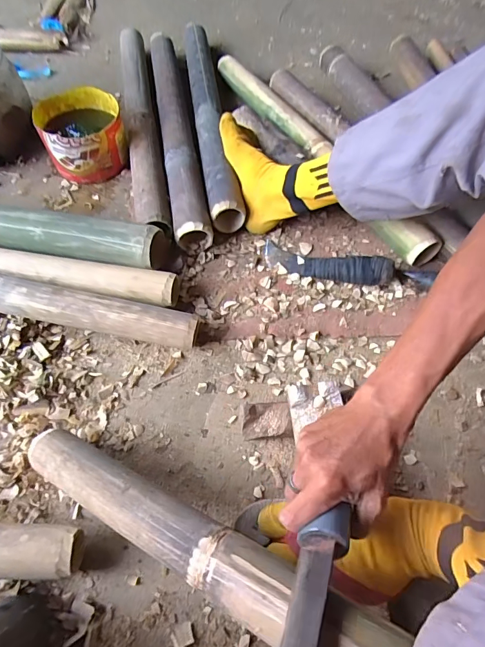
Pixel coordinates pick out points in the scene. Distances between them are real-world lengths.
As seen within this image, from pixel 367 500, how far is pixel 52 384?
0.42m

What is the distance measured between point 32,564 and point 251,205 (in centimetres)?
55.7

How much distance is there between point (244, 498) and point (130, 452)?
157 millimetres

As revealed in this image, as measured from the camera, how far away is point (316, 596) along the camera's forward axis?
277 millimetres

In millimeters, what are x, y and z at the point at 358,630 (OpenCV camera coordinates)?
(78, 204, 265)

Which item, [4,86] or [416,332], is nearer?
[416,332]

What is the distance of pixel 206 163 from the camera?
70.4cm

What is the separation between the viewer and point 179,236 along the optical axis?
618 mm

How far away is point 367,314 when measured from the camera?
60.5cm

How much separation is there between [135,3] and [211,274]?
1.00 m

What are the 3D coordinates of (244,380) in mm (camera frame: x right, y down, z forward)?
(2, 80, 558)

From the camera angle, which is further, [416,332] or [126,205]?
[126,205]

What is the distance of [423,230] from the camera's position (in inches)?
23.52

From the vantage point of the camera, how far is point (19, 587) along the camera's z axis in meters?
0.43

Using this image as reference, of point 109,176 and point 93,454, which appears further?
point 109,176

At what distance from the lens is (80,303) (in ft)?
1.79

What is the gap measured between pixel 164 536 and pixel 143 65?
3.203ft

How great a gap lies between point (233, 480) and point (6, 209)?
1.707 ft

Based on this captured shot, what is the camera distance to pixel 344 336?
0.59 meters

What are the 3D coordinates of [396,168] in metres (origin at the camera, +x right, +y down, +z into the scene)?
(0.177, -0.177, 0.455)

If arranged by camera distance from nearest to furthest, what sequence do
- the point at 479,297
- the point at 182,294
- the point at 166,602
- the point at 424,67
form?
the point at 479,297 → the point at 166,602 → the point at 182,294 → the point at 424,67

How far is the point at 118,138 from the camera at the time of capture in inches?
28.24

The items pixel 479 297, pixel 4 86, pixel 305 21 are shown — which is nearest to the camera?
pixel 479 297
